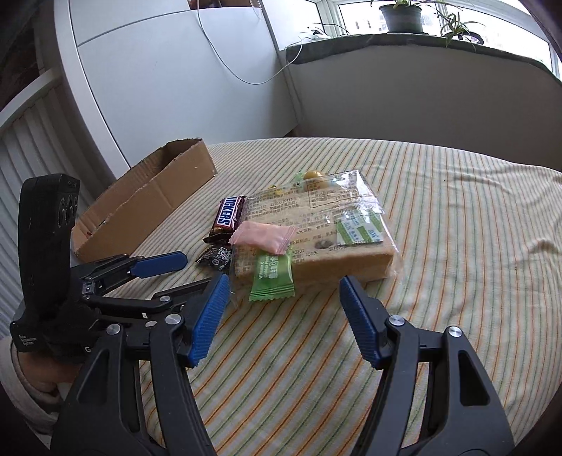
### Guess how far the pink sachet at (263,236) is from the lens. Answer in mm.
About 141mm from the camera.

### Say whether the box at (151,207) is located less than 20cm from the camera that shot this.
Nope

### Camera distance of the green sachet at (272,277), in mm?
Roughly 119mm from the viewpoint.

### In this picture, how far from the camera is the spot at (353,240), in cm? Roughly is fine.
Roughly 13cm.

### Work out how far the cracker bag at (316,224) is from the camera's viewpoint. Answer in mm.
Its depth is about 140mm.

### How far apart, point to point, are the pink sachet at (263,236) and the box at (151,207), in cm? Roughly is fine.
~20cm

